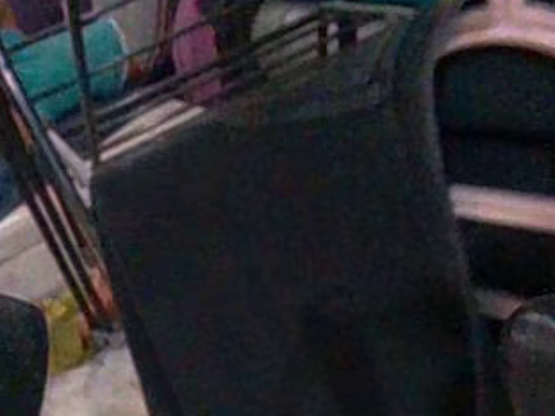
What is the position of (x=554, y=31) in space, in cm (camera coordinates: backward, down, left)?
(-19.6, -4.5, -7.1)

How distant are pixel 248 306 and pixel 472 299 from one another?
9.3 cm

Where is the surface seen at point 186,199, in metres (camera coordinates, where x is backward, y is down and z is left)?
(-0.280, -0.003, 0.035)

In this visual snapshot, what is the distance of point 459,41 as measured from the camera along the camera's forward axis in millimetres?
206

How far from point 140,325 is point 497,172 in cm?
18.2

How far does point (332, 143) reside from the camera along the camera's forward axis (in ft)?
0.755

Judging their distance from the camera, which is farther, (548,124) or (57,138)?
(57,138)

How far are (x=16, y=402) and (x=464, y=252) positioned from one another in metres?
0.178

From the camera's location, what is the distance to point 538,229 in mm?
224

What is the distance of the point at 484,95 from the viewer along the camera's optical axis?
0.703 ft

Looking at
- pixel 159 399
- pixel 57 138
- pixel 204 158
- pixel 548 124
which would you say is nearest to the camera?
pixel 548 124

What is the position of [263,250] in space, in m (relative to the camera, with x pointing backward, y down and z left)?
(-0.271, 0.016, 0.006)

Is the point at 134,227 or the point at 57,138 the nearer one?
the point at 134,227

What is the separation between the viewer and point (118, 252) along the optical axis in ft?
1.029

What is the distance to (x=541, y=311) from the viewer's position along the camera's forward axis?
9.2 centimetres

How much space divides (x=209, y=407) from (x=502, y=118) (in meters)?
0.198

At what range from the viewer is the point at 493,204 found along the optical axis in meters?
0.229

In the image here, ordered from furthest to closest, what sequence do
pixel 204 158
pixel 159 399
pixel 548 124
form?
pixel 159 399
pixel 204 158
pixel 548 124

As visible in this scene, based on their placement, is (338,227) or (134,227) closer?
(338,227)

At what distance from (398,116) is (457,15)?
3.1 centimetres

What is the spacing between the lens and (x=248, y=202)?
0.859 feet

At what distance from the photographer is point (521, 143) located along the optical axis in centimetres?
21.8

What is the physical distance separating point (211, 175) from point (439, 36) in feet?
0.320
